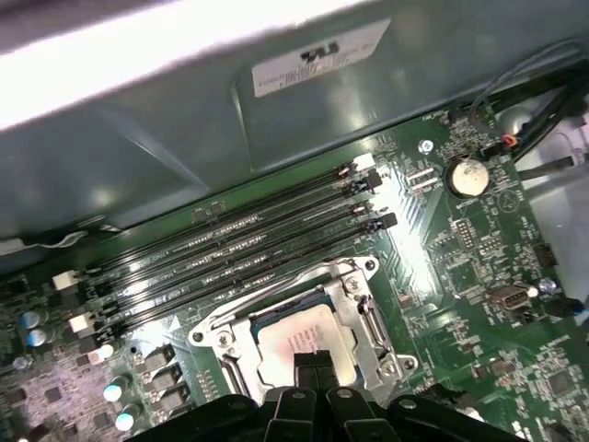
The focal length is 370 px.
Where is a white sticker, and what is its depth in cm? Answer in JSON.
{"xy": [323, 58], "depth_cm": 7.9}
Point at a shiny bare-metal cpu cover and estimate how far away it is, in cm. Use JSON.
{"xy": [363, 318], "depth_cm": 18.3}
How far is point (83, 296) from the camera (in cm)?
16.5
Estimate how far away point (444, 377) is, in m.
0.192
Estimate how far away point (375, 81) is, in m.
0.111
